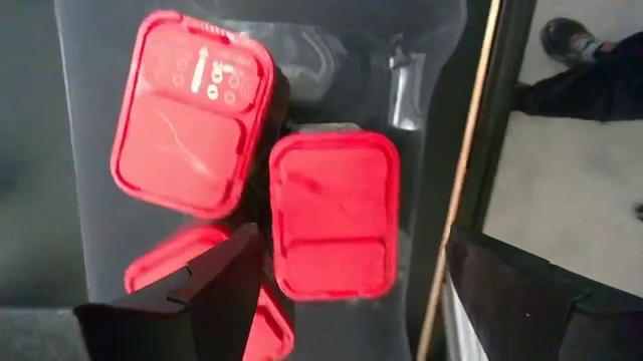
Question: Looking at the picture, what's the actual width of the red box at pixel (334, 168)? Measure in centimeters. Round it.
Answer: About 5cm across.

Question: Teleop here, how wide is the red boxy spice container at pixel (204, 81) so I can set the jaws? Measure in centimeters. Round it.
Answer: It measures about 5cm.

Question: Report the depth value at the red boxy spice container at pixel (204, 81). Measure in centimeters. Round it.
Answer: About 12cm.

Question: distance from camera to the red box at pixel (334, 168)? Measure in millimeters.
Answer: Its depth is about 120mm.

